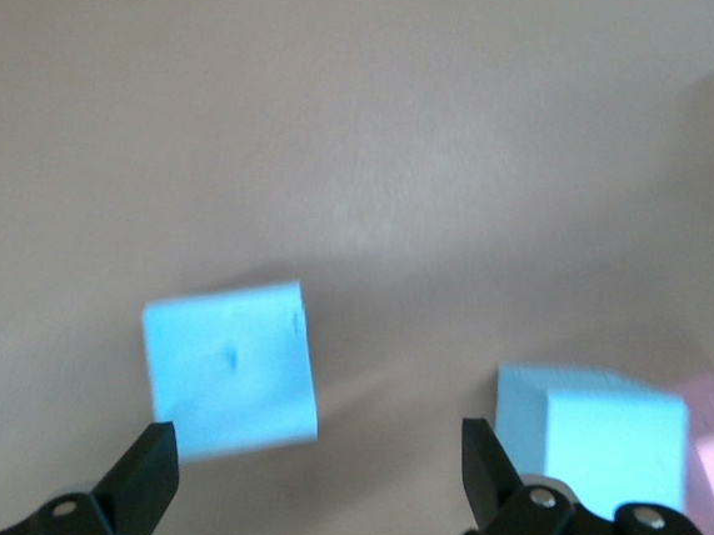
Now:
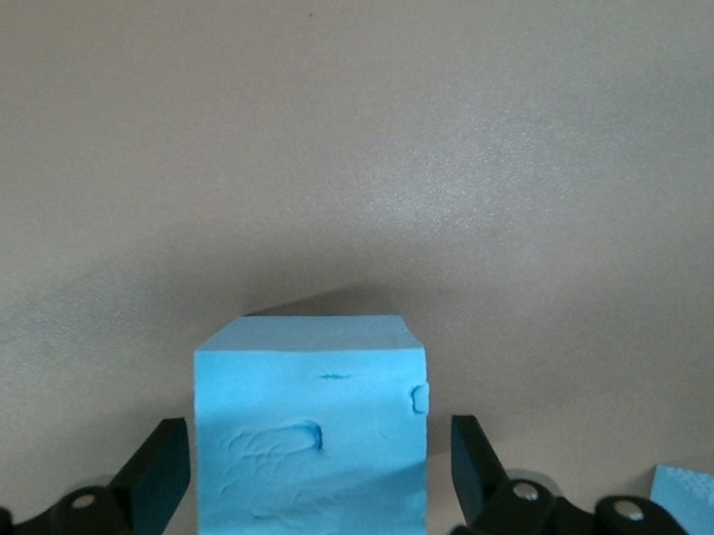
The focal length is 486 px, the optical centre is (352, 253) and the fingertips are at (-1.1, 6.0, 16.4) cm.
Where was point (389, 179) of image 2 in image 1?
[279, 184]
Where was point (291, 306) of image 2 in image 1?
[217, 286]
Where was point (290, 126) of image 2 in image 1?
[201, 153]
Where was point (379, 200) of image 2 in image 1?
[274, 201]
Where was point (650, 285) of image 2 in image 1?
[481, 237]
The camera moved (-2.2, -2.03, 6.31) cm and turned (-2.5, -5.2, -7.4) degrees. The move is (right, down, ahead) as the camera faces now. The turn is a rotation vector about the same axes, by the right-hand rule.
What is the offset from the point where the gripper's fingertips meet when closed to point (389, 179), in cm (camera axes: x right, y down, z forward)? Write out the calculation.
Same point in image 1: (279, 184)
Lens distortion: small
With the camera's turn undone = (279, 184) rotated by (2.5, 5.2, 7.4) degrees = (334, 157)
Parallax in x = 334 − 389 = -55 px
Pixels from centre = 334 − 352 = -18 px
Depth = (focal length × move right − pixels from centre × move ahead) ÷ parallax = (486 × (-2.2) − (-18) × 6.31) ÷ (-55) = (-1069.2 − (-113.58)) ÷ (-55) = -955.62 ÷ (-55) = 17.4 cm
Right of the camera = (x − centre x) × depth ÷ focal length = (389 − 352) × 17.4 ÷ 486 = 1.3 cm
Down from the camera = (y − centre y) × depth ÷ focal length = (179 − 253) × 17.4 ÷ 486 = -2.6 cm
From the fingertips = (right, down, depth) − fingertips = (1.3, -2.6, 17.4) − (-1.1, 6.0, 16.4) = (2.4, -8.6, 1.0) cm
Between the fingers? no
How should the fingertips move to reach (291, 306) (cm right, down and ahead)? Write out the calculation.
Same point in image 1: (217, 286)
Lens distortion: small
With the camera's turn undone = (217, 286) rotated by (2.5, 5.2, 7.4) degrees = (262, 250)
Parallax in y = 250 − 306 = -56 px
Pixels from centre = 250 − 253 = -3 px
Depth = (focal length × move down − pixels from centre × move ahead) ÷ parallax = (486 × (-2.03) − (-3) × 6.31) ÷ (-56) = (-986.58 − (-18.93)) ÷ (-56) = -967.65 ÷ (-56) = 17.3 cm
Right of the camera = (x − centre x) × depth ÷ focal length = (291 − 352) × 17.3 ÷ 486 = -2.2 cm
Down from the camera = (y − centre y) × depth ÷ focal length = (306 − 253) × 17.3 ÷ 486 = 1.9 cm
From the fingertips = (right, down, depth) − fingertips = (-2.2, 1.9, 17.3) − (-1.1, 6.0, 16.4) = (-1.1, -4.1, 0.9) cm
Between the fingers? no
